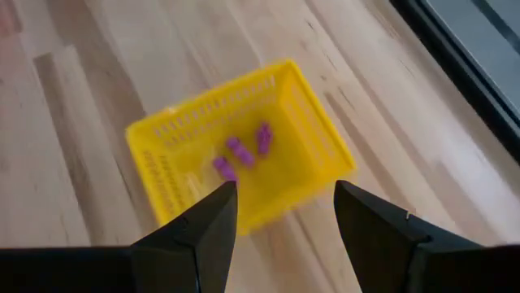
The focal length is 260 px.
How far should the end effector advance along its axis to be level with the yellow tray at 284,175, in meters? Return JSON.
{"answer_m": 0.136}
